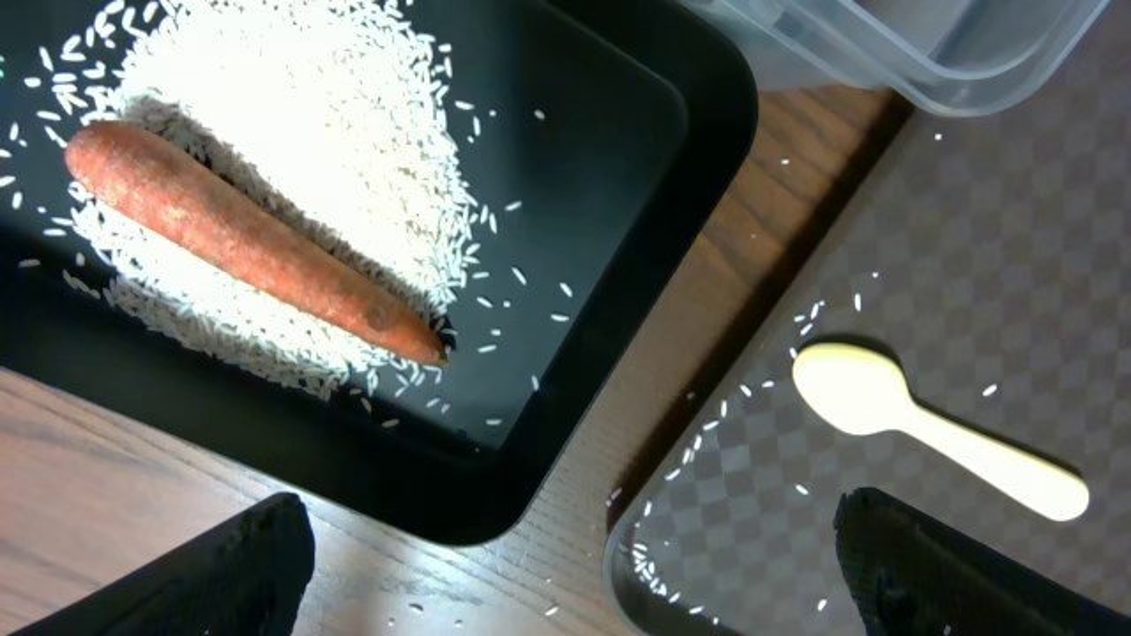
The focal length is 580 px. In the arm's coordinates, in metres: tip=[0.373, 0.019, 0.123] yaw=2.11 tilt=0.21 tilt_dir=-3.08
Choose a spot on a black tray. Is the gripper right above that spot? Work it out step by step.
Black tray: pixel (592, 345)
Spot straight below the gripper: (533, 318)
Offset right in the image ≈ 0.021 m
Offset up in the image ≈ -0.006 m
Image right, in the arm's axes = (cos(yaw), sin(yaw)) = (cos(2.11), sin(2.11)) = (-0.513, 0.858)
Image up, in the arm's axes = (-sin(yaw), cos(yaw)) = (-0.858, -0.513)
Move = offset right * image right + offset up * image up = 0.021 * (-0.513, 0.858) + (-0.006) * (-0.858, -0.513) = (-0.006, 0.021) m
Target = tip + move = (0.373, 0.019) + (-0.006, 0.021) = (0.367, 0.040) m
Distance to move = sqrt((-0.006)^2 + 0.021^2) = 0.022 m
Lined up (within 0.02 m)? 0.022 >= 0.02, so no
